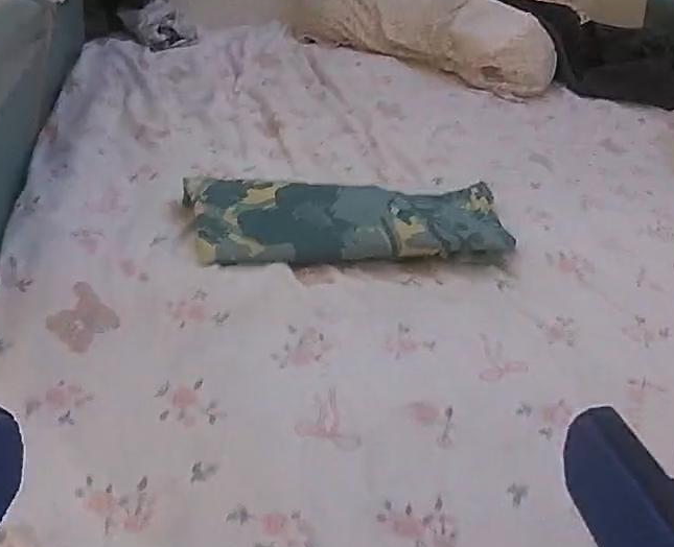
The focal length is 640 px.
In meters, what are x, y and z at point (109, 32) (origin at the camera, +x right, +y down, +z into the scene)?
(-0.491, -0.520, 1.267)

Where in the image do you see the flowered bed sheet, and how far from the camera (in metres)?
(393, 497), 0.425 metres

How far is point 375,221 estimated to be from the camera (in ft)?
2.115

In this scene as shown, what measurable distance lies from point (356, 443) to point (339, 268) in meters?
0.218

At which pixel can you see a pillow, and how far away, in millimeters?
(435, 43), 1266 millimeters

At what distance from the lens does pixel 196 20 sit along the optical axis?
151.9cm

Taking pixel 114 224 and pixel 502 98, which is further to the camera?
pixel 502 98

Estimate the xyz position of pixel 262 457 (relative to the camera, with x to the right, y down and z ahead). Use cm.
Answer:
(-5.1, 13.1, 44.1)

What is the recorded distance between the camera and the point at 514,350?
1.856 ft

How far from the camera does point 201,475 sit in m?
0.418

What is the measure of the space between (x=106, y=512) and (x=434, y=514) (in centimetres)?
21.7

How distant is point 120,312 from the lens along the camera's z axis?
0.533 metres

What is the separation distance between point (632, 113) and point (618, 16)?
0.706 meters

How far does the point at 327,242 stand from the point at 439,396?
197 millimetres

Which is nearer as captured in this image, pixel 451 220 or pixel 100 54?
pixel 451 220

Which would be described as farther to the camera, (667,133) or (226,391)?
(667,133)

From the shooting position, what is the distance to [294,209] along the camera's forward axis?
25.56 inches

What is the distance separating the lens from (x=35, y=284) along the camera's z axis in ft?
1.696

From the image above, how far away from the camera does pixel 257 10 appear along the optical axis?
1553 mm
